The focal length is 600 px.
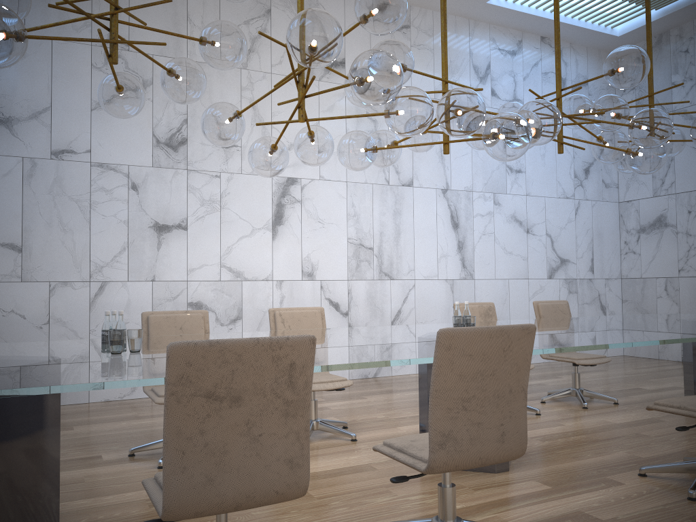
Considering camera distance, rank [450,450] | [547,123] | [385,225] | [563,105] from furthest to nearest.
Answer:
[385,225], [563,105], [547,123], [450,450]

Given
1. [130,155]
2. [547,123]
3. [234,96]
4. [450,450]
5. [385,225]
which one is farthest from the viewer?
[385,225]

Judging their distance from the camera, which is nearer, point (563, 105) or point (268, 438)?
point (268, 438)

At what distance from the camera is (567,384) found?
7.01 meters

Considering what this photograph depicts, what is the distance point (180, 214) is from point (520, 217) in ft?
16.2

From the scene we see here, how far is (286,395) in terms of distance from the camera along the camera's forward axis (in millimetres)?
2030

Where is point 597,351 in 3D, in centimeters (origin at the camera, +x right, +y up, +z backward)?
(395, -142, -953)

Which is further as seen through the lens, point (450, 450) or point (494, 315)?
point (494, 315)

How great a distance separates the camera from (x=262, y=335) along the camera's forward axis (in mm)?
4108

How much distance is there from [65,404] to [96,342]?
2.88 meters

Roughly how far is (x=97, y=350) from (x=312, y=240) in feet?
14.3

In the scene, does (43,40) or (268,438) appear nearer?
(268,438)

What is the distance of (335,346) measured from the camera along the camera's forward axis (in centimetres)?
328

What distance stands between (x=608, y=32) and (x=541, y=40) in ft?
3.36

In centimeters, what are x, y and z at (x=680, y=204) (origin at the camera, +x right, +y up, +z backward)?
(494, 84, -894)

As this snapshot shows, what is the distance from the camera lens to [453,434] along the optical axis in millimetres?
2356

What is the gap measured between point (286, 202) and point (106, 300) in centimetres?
232

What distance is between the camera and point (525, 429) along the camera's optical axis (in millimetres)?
2536

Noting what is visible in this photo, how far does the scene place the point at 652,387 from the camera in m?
6.71

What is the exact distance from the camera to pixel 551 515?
9.90 ft

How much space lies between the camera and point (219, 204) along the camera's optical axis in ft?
22.7

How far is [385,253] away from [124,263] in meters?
3.21

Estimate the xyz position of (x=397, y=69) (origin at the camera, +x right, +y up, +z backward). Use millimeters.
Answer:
(251, 962, -3029)
